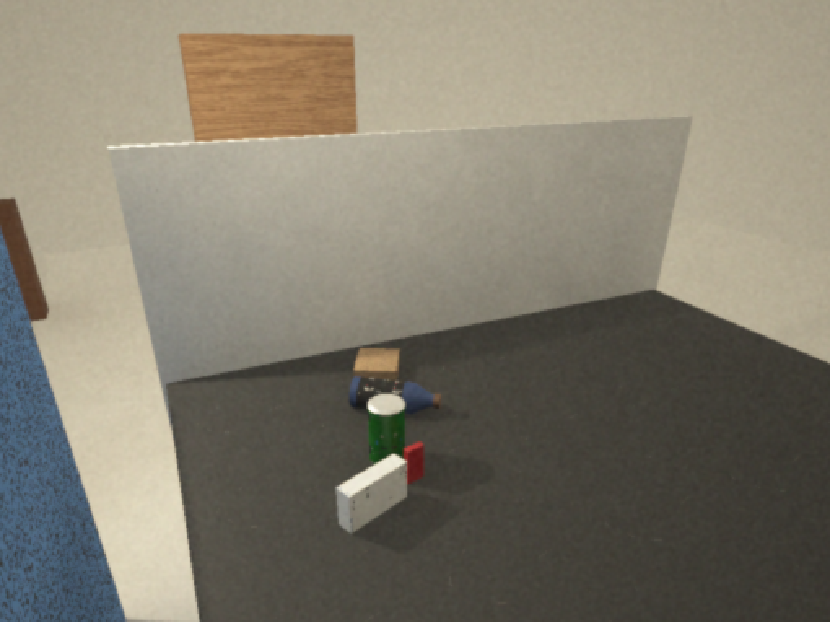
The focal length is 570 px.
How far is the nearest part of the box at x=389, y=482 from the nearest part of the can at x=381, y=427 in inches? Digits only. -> 2.0
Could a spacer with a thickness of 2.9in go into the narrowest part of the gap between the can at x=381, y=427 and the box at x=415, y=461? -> no
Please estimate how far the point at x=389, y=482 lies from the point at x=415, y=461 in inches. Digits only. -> 3.2
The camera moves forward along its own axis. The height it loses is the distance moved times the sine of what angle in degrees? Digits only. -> 23
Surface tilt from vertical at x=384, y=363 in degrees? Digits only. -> 88
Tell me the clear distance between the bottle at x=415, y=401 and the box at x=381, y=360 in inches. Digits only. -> 2.2
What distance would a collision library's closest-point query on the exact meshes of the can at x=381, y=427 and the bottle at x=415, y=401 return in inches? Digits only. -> 3.9
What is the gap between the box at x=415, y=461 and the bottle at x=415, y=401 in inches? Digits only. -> 6.7
